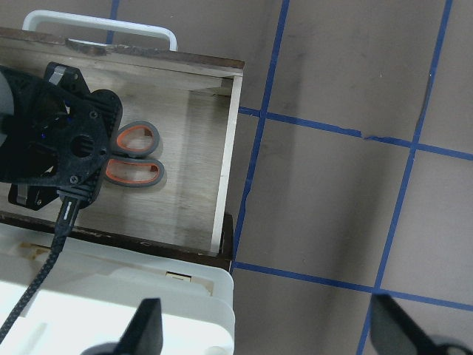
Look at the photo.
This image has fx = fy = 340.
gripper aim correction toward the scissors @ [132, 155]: 13.8 cm left, then 6.1 cm up
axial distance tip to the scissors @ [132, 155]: 25.2 cm
